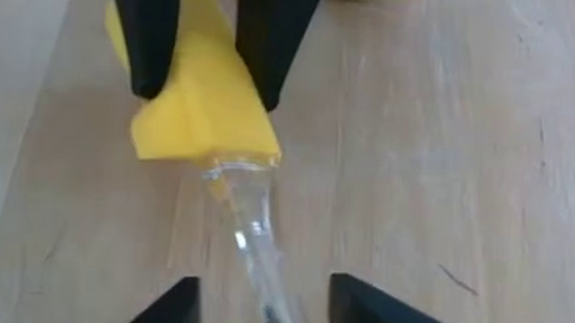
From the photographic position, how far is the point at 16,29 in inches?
6.25

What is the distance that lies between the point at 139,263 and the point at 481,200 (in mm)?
106

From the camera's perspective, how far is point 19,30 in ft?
0.521

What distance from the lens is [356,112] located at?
0.173 meters

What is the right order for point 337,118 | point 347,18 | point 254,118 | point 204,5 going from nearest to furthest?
point 254,118, point 204,5, point 337,118, point 347,18

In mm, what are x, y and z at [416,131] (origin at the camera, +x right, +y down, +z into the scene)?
(41, -9, 175)

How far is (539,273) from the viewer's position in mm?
160

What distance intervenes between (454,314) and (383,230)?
0.030m

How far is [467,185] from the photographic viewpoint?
16.9 cm

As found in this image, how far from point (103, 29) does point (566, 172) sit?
0.159 m

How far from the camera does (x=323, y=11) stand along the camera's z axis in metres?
0.191

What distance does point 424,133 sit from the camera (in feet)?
0.574

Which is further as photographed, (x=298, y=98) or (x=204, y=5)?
(x=298, y=98)

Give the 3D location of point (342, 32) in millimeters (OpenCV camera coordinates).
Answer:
(18, -45, 188)

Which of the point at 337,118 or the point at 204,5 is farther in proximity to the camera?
the point at 337,118

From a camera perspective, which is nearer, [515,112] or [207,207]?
[207,207]

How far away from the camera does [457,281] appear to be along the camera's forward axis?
152 mm

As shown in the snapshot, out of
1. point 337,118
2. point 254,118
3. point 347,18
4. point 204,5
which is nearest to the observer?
point 254,118

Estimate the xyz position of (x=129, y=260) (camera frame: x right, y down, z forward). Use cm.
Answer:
(-4.3, 2.7, 13.3)

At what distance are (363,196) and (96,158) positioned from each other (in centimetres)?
8.0

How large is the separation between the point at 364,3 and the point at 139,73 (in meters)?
0.115

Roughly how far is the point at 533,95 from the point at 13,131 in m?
0.173

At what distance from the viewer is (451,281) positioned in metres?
0.152
